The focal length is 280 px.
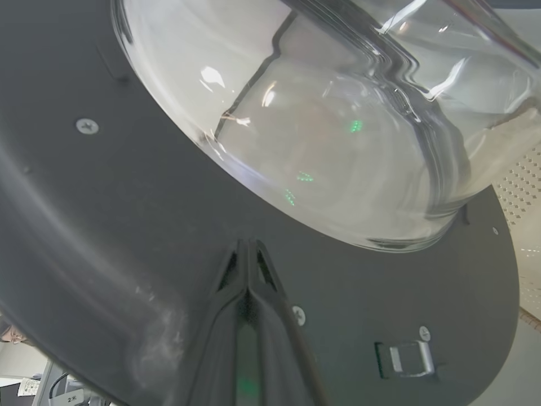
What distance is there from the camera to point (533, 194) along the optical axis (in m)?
0.514

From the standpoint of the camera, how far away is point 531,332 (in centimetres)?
44.4

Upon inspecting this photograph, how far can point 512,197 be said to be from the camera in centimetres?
54.5

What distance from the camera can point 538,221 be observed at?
1.622 ft
